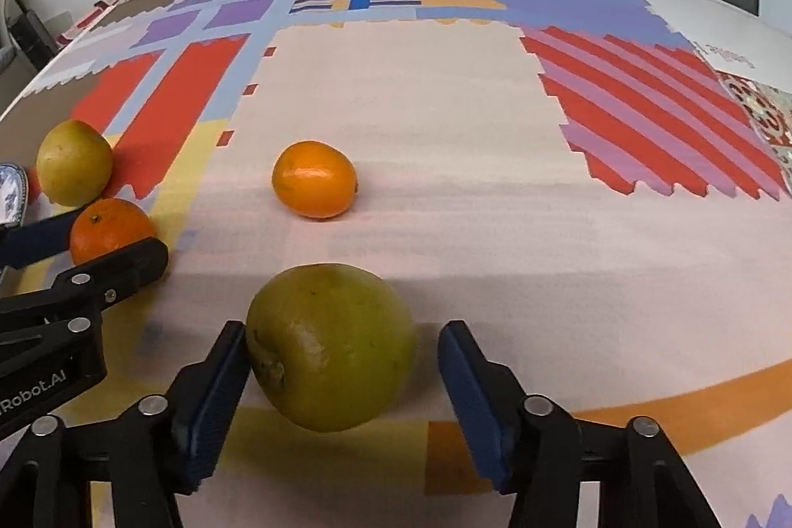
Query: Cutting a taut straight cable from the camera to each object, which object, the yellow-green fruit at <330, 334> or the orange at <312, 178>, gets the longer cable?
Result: The orange.
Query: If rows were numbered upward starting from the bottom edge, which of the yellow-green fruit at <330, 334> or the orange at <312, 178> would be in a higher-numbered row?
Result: The orange.
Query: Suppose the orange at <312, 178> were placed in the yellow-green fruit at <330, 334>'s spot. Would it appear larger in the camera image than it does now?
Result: Yes.
